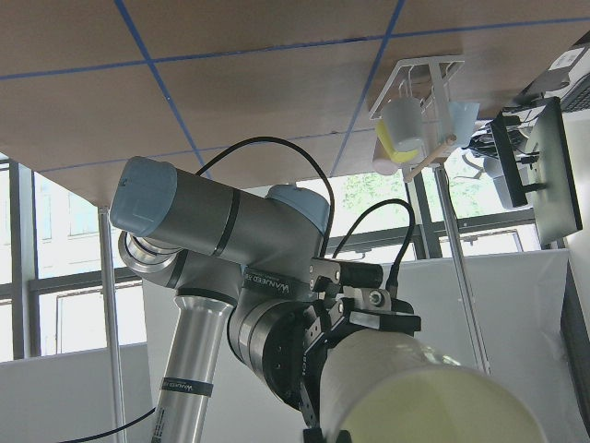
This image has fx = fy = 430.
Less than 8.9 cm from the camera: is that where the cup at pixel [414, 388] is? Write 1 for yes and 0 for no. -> 0
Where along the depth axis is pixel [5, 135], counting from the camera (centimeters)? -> I'd say 84.7 cm.
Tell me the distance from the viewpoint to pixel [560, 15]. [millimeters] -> Looks like 731 mm.
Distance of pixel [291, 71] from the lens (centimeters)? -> 78.0 cm from the camera.
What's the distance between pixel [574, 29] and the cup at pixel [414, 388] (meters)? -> About 0.843 m apart.
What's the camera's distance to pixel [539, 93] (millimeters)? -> Its depth is about 1151 mm.
